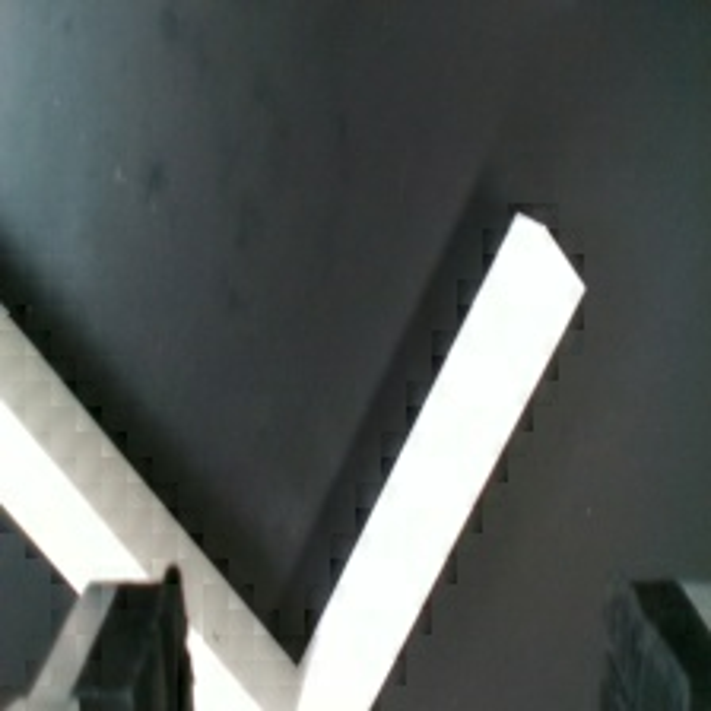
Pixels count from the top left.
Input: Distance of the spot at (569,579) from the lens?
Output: 23.3 cm.
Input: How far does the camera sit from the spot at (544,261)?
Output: 18.3 cm.
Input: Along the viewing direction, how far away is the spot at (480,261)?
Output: 21.2 cm.
